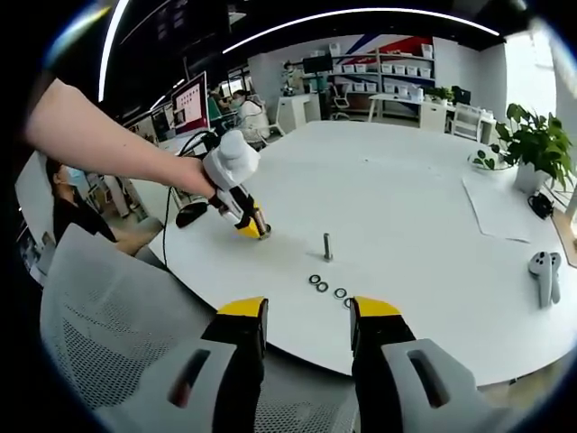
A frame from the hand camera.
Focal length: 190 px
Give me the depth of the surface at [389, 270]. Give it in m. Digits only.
0.29
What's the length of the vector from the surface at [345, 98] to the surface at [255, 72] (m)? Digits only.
2.85
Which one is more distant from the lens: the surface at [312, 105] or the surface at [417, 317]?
surface at [312, 105]
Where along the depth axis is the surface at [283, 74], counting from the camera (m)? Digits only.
4.23
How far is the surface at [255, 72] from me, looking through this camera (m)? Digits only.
4.43
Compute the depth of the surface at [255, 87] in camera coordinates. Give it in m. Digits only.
4.63
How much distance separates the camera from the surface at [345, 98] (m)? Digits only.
4.09
